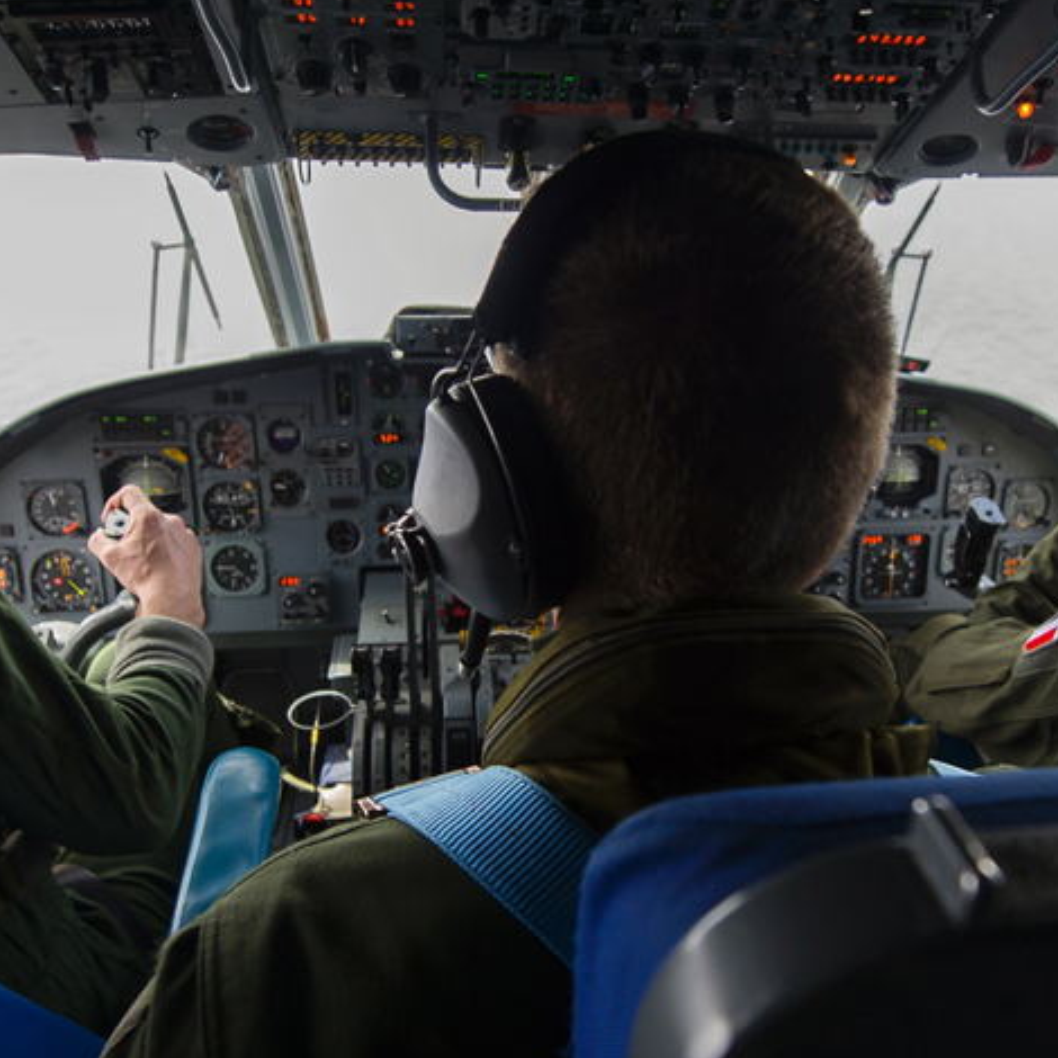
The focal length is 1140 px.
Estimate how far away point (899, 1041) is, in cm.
26.2
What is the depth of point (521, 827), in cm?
42.3
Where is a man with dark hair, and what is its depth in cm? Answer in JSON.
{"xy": [629, 705], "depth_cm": 44.2}
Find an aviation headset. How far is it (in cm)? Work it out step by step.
Location: (500, 428)
Endpoints: (455, 595), (629, 136)
Apparent span = √((629 - 455)² + (595 - 136)²) = 491 px
True span ≈ 21.8 cm
Distance = focal length · true span / apparent span = 1140 · 21.8 / 491 = 50.6 cm
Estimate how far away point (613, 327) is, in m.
0.470
